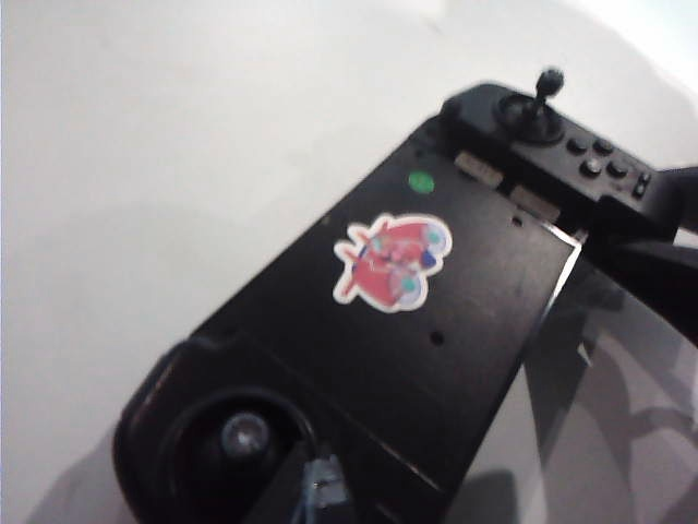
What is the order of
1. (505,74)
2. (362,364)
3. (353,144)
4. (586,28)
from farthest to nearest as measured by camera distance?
(586,28)
(505,74)
(353,144)
(362,364)

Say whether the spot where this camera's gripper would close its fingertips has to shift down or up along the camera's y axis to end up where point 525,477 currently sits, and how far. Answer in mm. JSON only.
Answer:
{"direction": "down", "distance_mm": 37}

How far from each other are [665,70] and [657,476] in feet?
1.021

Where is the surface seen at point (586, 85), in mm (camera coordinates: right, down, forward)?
(147, -115, 322)

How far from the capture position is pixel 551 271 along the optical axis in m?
0.180

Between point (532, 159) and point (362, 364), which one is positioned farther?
point (532, 159)

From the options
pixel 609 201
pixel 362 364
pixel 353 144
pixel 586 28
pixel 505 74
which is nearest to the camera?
pixel 362 364

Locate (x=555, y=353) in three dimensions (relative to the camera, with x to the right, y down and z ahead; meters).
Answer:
(0.082, 0.037, 0.207)

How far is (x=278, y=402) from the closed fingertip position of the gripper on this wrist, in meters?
0.028

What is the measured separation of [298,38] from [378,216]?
5.10 inches

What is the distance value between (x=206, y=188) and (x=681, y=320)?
187 mm

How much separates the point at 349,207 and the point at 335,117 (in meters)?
0.077

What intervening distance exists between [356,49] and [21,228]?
18.1cm

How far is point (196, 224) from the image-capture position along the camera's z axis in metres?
0.183

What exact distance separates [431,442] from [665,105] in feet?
1.068

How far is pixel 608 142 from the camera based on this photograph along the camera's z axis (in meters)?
0.209

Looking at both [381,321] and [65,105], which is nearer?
[381,321]

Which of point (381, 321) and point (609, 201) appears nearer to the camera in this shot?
point (381, 321)

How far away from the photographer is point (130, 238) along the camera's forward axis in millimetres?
172

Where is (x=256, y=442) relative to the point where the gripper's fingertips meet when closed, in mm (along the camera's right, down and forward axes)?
(-14, 2, 17)

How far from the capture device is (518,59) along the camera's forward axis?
1.022 ft

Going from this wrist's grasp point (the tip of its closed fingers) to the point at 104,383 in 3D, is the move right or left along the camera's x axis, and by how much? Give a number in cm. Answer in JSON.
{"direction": "left", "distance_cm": 6.6}

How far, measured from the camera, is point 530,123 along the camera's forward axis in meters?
0.206

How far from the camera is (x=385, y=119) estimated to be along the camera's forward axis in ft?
0.803

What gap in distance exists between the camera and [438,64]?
11.08 inches

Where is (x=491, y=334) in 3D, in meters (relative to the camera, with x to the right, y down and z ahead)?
(0.043, 0.023, 0.160)

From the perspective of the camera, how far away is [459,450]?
0.136m
